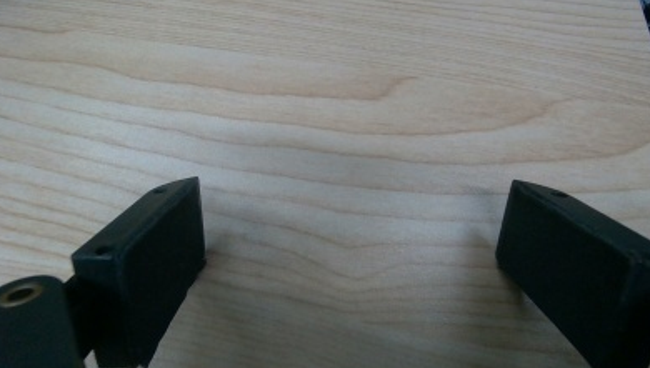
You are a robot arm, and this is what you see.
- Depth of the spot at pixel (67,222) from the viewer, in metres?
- Roughly 0.104 m from the viewpoint.
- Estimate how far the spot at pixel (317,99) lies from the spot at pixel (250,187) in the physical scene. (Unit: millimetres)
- Looks like 40 mm.
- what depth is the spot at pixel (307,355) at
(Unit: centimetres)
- The depth is 9.0 cm.
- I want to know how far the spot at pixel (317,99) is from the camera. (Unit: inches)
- Roughly 5.0 in from the viewpoint.
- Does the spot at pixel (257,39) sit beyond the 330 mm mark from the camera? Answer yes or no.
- No.
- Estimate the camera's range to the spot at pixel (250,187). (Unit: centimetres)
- I'd estimate 11.0 cm.
